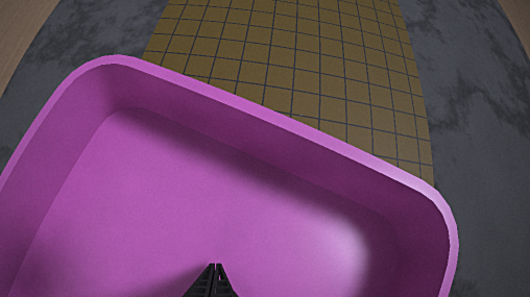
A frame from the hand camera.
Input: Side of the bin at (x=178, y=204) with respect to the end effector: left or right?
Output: left
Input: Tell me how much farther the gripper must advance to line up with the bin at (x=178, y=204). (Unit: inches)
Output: 0.9
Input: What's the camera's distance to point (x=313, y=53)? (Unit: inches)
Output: 8.3
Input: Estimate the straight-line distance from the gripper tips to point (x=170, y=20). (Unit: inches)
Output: 7.8
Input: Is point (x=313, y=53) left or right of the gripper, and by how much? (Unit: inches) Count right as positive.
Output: 2.9
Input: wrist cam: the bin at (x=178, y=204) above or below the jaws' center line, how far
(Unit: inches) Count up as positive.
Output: 1.1
